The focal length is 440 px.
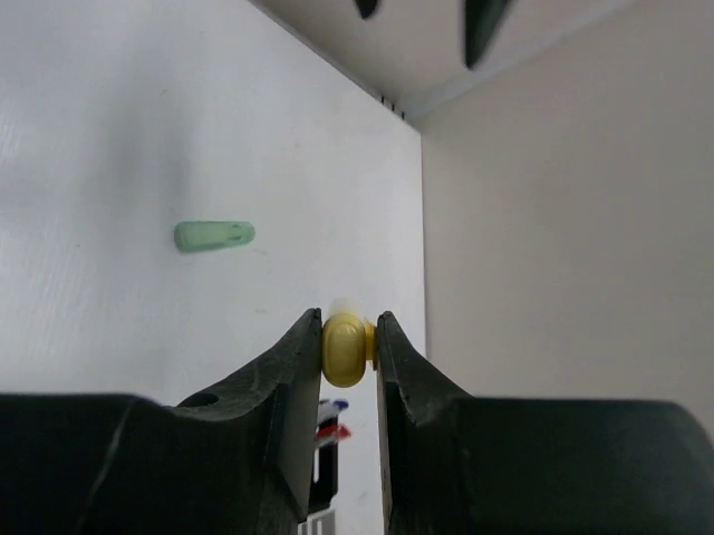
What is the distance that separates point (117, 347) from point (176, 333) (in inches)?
1.97

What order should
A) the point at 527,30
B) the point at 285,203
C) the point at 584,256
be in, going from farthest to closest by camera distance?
the point at 527,30 → the point at 584,256 → the point at 285,203

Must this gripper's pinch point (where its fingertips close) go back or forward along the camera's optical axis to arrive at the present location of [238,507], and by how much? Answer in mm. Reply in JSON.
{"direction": "back", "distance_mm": 109}

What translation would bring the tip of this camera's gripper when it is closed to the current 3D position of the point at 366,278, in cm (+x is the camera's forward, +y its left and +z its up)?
(45.5, -0.5, 0.0)

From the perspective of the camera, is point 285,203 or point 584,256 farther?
point 584,256

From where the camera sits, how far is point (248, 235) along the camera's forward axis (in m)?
0.455

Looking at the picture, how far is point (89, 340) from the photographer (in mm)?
335

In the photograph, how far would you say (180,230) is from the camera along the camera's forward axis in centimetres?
39.9

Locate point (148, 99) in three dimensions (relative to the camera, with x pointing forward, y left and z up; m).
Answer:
(0.405, 0.203, 0.154)

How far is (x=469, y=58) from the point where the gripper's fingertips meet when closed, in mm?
168

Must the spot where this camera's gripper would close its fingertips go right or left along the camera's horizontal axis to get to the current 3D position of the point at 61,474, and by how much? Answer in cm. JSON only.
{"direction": "left", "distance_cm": 1.6}

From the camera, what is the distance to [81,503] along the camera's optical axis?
29 mm

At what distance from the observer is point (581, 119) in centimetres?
60.6

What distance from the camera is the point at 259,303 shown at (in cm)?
46.2

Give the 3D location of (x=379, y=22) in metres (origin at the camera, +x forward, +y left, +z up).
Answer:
(0.621, -0.019, 0.345)

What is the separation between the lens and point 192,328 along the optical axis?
40.0cm

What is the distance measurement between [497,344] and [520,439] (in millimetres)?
620

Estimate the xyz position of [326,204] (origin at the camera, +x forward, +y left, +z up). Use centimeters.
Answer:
(56.8, 5.2, 7.7)

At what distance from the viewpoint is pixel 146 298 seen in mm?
374

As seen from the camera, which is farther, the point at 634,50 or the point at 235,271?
the point at 634,50

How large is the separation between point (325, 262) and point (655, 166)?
42.2 centimetres

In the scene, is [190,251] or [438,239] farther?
[438,239]

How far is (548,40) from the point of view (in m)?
0.655

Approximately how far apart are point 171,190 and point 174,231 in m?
0.040

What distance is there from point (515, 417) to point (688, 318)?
0.560 m

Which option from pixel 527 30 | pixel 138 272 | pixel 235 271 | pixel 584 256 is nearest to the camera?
pixel 138 272

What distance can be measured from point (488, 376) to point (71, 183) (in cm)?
53.8
